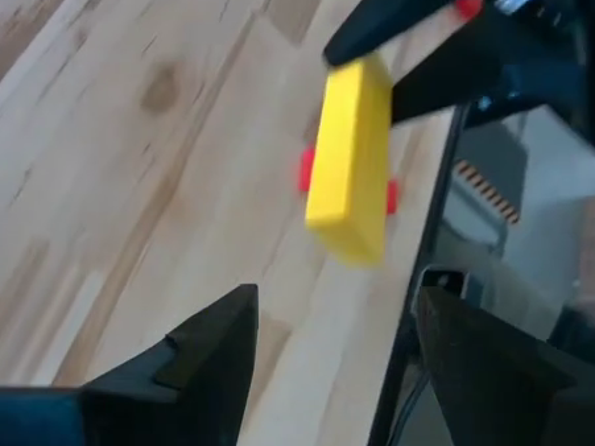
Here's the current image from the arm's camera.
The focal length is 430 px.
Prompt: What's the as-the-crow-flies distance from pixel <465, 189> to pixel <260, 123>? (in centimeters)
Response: 194.0

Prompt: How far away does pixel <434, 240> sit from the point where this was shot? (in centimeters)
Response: 40.0

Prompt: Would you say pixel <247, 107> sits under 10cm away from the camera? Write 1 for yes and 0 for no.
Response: 0

